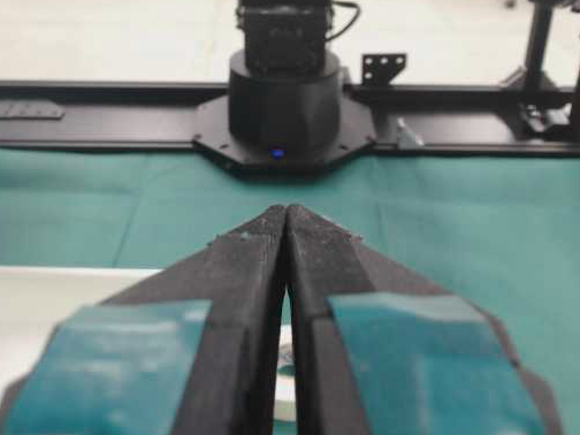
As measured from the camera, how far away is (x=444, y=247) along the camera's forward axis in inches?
26.65

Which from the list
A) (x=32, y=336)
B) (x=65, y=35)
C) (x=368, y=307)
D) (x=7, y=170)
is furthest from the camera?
(x=65, y=35)

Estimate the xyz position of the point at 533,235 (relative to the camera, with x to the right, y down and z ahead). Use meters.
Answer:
(0.230, 0.017, 0.698)

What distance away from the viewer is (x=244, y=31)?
74.6 centimetres

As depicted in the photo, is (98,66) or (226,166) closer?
(226,166)

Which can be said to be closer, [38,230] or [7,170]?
[38,230]

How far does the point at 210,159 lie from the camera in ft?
2.630

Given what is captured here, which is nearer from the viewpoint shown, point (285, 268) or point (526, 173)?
point (285, 268)

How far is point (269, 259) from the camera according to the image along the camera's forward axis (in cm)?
12.8

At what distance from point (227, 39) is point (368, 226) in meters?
2.776

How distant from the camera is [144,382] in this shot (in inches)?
3.19

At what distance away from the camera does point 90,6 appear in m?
3.720

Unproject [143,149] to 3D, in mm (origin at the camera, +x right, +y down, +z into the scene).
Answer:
(-164, -77, 816)

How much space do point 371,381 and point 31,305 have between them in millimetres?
526

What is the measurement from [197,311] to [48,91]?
909 mm

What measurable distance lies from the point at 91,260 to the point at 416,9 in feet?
10.866

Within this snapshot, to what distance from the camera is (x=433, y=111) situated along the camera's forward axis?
0.933 m

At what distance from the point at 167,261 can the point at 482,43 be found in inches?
114.61

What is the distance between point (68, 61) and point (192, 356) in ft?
10.360

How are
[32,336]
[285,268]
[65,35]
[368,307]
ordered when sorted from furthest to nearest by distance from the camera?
1. [65,35]
2. [32,336]
3. [285,268]
4. [368,307]

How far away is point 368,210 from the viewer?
727mm

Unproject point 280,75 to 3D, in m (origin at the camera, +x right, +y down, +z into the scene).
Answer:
(-0.010, -0.150, 0.769)

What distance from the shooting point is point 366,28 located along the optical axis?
11.239 feet
